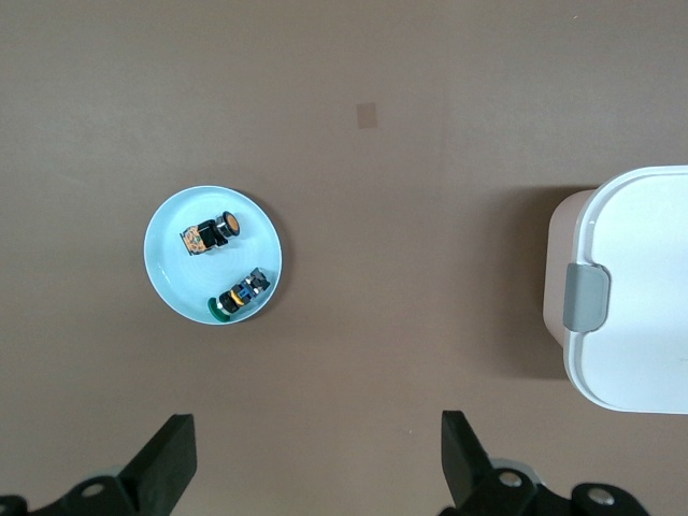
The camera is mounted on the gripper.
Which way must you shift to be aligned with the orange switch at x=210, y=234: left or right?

left

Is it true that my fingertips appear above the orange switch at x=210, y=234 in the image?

no

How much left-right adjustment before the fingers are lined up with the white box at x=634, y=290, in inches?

10.9 inches to the right

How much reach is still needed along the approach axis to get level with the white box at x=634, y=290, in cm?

22.1 centimeters

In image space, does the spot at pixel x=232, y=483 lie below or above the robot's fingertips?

below

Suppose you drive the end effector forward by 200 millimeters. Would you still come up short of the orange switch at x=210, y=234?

yes

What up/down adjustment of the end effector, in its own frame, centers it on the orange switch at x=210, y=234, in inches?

2.6 inches up

